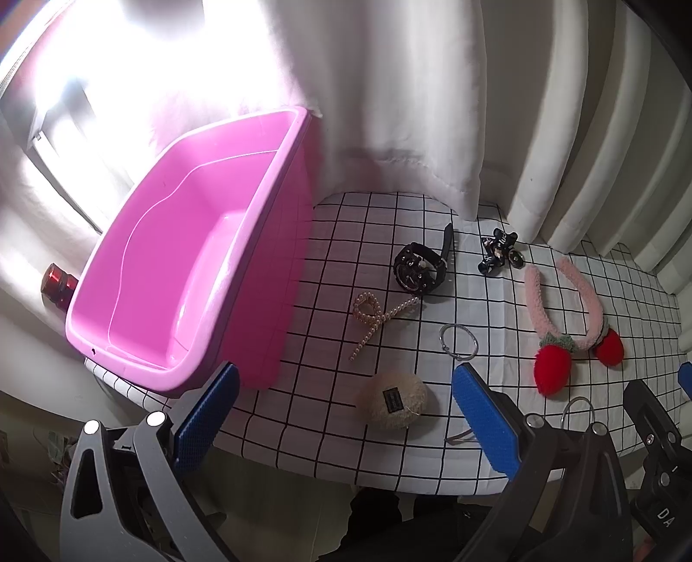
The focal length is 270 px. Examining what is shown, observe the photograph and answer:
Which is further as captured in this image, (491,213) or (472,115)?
(491,213)

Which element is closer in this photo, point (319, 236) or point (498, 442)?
point (498, 442)

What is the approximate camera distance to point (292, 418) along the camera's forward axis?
28.9cm

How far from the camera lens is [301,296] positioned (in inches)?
14.48

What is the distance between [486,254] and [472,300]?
0.282 feet

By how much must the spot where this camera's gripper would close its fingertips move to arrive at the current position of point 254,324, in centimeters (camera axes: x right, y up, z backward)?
(-8.4, 0.3, -10.1)

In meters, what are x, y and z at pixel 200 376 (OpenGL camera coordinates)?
(-0.090, -0.053, -0.139)

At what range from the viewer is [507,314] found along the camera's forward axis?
31.4cm

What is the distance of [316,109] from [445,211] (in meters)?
0.26

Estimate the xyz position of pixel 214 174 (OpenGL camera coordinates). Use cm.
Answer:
(-22.6, 19.7, -38.3)

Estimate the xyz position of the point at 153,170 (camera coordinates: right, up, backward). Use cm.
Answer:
(-29.0, 17.8, -29.0)

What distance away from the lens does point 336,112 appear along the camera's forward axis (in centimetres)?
32.4

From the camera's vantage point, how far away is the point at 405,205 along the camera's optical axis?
427mm

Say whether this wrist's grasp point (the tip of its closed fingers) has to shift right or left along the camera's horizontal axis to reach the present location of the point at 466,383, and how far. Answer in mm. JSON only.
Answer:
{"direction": "right", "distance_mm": 49}

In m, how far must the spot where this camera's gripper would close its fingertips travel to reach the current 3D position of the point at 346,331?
0.21

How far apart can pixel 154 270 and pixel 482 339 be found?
18.48 inches

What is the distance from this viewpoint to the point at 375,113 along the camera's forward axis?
333mm

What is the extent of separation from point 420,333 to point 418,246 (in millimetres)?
114

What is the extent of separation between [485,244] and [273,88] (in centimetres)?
37.5

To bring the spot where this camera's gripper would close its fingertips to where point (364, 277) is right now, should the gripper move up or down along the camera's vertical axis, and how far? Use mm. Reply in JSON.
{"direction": "up", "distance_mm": 51}

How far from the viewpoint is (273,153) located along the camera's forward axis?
0.35m

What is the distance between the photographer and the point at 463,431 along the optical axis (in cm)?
25.6

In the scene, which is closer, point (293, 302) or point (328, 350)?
point (328, 350)

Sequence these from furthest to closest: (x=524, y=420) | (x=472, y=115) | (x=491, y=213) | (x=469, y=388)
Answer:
(x=491, y=213), (x=472, y=115), (x=469, y=388), (x=524, y=420)

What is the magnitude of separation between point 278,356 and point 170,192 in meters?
0.31

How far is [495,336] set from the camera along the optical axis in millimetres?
304

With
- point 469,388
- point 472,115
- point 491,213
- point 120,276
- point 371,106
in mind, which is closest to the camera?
point 469,388
